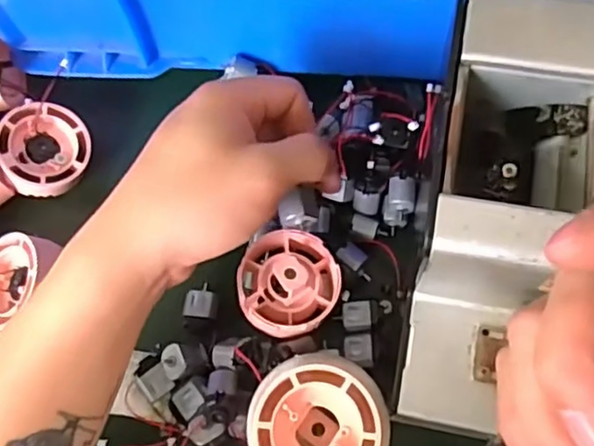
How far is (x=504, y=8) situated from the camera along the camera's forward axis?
265mm

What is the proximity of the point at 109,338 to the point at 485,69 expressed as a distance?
19.3 cm

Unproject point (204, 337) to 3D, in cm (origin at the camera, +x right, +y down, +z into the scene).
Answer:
(-5.4, 6.6, 37.5)

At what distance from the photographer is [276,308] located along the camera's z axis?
345 millimetres

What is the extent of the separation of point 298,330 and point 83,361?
11.4cm

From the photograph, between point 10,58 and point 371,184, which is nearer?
point 371,184

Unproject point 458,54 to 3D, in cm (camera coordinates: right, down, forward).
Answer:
(6.7, -7.0, 26.0)

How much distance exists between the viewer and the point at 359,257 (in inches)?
14.29

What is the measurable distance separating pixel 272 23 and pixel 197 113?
0.431 ft

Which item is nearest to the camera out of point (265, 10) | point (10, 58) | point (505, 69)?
point (505, 69)

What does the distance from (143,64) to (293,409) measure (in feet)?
0.781

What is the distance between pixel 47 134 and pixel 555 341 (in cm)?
33.6

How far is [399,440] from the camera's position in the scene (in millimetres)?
352

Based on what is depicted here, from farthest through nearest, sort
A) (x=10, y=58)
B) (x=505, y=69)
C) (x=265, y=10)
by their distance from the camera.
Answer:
(x=10, y=58), (x=265, y=10), (x=505, y=69)

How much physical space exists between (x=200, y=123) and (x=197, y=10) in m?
0.130

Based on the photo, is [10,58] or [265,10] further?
[10,58]

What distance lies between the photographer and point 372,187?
37.2cm

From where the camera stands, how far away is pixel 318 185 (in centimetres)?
32.3

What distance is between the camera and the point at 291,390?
0.928 feet

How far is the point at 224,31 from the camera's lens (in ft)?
1.263

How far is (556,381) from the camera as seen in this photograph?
165mm

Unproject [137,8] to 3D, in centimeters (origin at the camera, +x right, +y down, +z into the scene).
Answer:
(-9.3, -12.6, 36.7)
